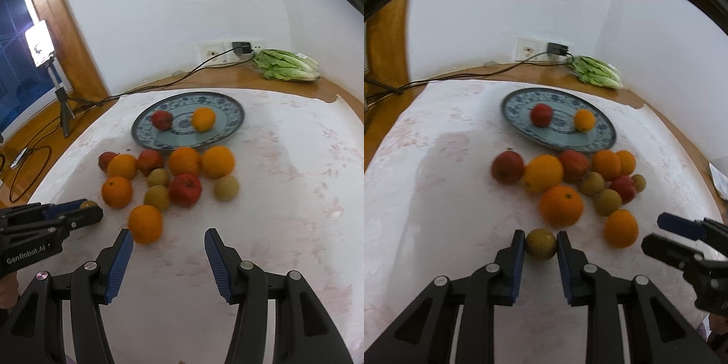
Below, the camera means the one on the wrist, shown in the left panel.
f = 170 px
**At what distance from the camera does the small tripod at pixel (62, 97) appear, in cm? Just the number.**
36.7

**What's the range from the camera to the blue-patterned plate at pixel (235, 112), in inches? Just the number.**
9.5

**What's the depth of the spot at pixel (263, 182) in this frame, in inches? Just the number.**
6.7

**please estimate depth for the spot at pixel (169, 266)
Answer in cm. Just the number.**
13.4

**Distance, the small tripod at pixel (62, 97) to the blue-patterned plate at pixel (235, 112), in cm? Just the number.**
46.1

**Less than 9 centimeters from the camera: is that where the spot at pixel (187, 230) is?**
Nope.

